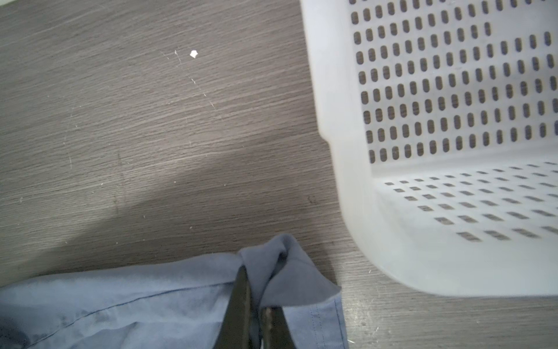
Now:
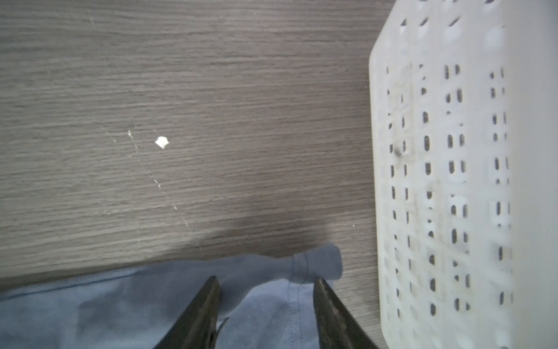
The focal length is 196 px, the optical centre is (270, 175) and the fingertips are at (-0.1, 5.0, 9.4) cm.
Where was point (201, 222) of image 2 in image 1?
[221, 102]
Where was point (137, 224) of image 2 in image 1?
[184, 108]
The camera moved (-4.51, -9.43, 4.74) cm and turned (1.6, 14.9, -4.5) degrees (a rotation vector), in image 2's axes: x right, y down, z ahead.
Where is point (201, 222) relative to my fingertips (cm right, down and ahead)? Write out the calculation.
Same point in image 1: (221, 102)
Lens distortion: small
Without the rotation = (221, 102) rotated by (-1.6, -14.9, 4.5) degrees = (169, 95)
Shift in y = 95 - 222 = -127 px
Pixels from centre = 95 - 175 = -80 px
Depth = (focal length * move down - pixels from centre * move ahead) / shift = (196 * (-9.43) - (-80) * 4.74) / (-127) = (-1848.28 - (-379.2)) / (-127) = -1469.08 / (-127) = 11.6 cm
Right of the camera ~ -4.1 cm
Down from the camera ~ 2.6 cm
Offset = (right, down, depth) - fingertips = (-4.1, 2.6, 11.6) - (-0.1, 5.0, 9.4) = (-4.0, -2.4, 2.2) cm
Would closing now pinch that exact spot? no
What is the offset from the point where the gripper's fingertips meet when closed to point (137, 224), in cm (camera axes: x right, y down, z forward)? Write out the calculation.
Same point in image 1: (184, 108)
Lens distortion: small
Without the rotation = (184, 108) rotated by (-1.6, -14.9, 4.5) degrees = (122, 94)
Shift in y = 94 - 224 = -130 px
Pixels from centre = 94 - 175 = -81 px
Depth = (focal length * move down - pixels from centre * move ahead) / shift = (196 * (-9.43) - (-81) * 4.74) / (-130) = (-1848.28 - (-383.94)) / (-130) = -1464.34 / (-130) = 11.3 cm
Right of the camera = (x - centre x) * depth / focal length = (137 - 270) * 11.3 / 196 = -7.7 cm
Down from the camera = (y - centre y) * depth / focal length = (224 - 175) * 11.3 / 196 = 2.8 cm
Offset = (right, down, depth) - fingertips = (-7.7, 2.8, 11.3) - (-0.1, 5.0, 9.4) = (-7.6, -2.2, 1.9) cm
Would closing now pinch that exact spot? no
